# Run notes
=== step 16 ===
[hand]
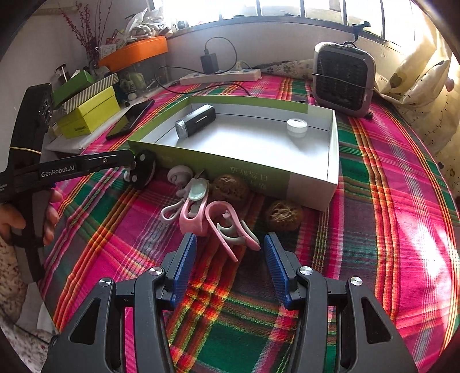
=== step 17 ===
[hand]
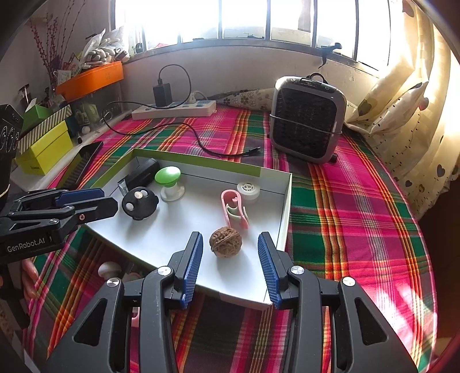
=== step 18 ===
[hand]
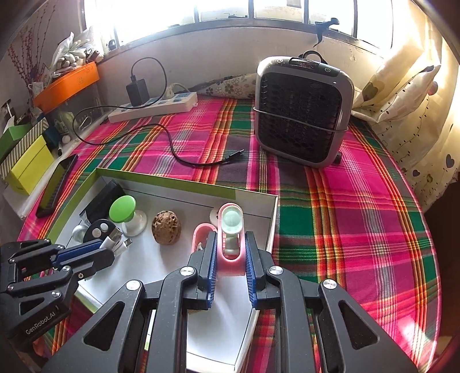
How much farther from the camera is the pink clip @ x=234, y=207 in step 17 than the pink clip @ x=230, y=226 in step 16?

65 millimeters

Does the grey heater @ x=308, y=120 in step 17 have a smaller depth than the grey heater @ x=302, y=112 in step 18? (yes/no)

No

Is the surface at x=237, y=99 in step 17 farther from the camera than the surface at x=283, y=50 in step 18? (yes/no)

Yes

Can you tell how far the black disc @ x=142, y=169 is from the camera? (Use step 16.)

183 millimeters

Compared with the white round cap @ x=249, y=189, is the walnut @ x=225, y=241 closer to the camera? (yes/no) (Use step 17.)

Yes

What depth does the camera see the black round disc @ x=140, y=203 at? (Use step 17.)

191 millimeters

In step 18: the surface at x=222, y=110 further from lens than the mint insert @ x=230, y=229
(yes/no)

Yes

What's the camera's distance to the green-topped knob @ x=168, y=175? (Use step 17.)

202 millimeters

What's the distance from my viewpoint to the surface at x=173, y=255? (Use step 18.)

152 millimeters

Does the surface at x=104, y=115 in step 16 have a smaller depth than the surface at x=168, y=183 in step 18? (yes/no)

No

